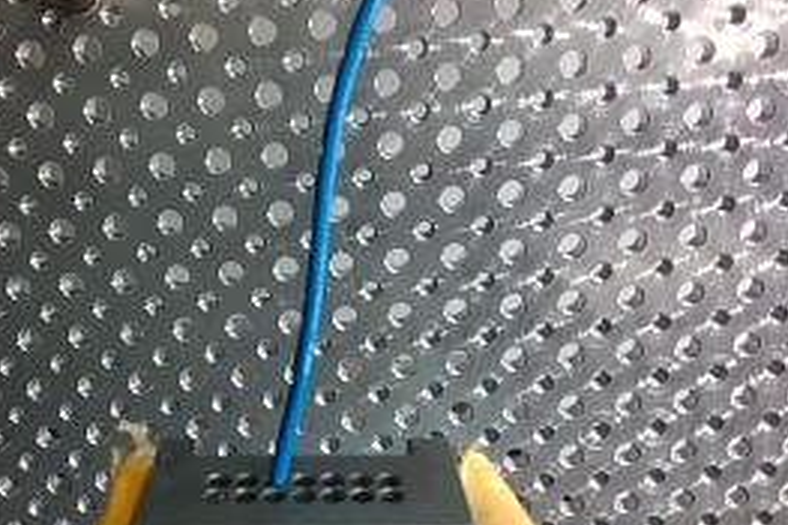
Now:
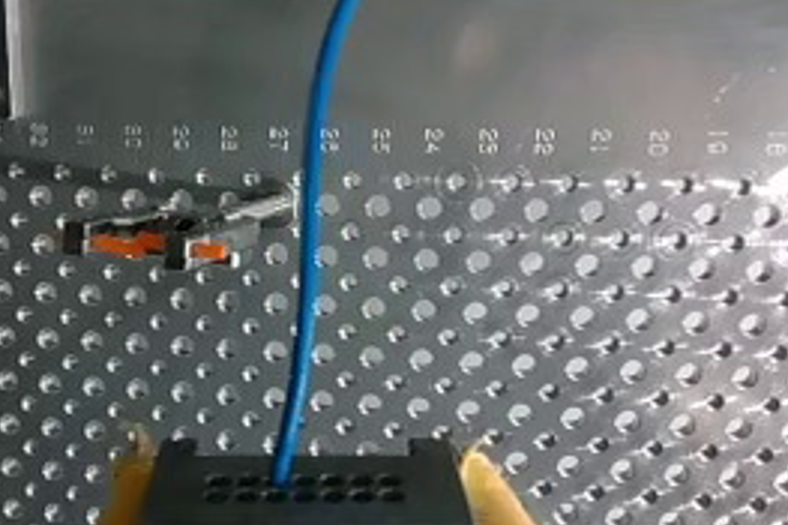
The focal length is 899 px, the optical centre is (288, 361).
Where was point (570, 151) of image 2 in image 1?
out of view
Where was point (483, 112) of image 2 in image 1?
out of view
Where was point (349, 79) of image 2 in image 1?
out of view
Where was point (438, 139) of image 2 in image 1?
out of view
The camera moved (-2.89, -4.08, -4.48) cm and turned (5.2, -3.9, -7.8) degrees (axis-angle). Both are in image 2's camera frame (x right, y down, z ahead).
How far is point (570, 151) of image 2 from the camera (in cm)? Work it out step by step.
Match in image 1: out of view, so can't triangulate
Depth by eye ≈ 33.4 cm
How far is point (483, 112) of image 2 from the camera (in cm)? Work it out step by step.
Match in image 1: out of view, so can't triangulate
Depth by eye ≈ 33.6 cm
